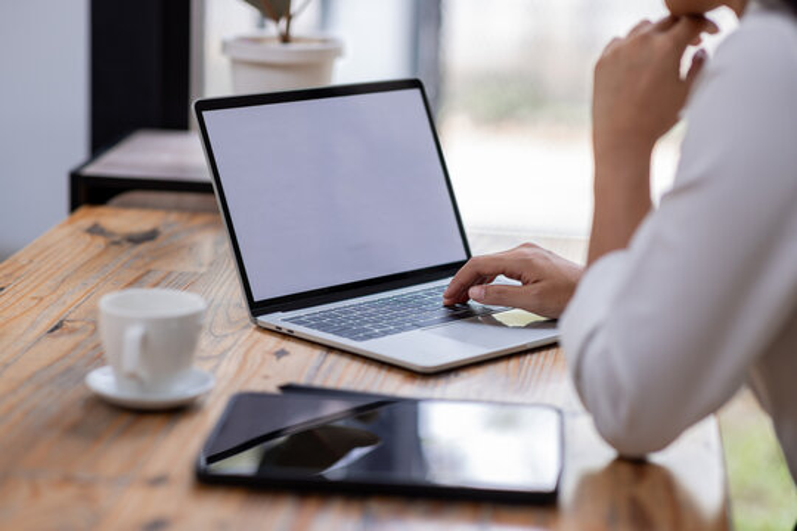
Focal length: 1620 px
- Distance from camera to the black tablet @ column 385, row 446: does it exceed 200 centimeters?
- Nope.
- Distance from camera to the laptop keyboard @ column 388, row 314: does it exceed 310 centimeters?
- Nope.
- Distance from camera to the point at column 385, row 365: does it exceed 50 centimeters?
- Yep.
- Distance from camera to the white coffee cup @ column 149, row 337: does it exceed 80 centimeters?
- Yep.
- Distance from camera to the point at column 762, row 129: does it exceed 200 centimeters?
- Nope.
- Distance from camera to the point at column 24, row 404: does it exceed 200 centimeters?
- Nope.
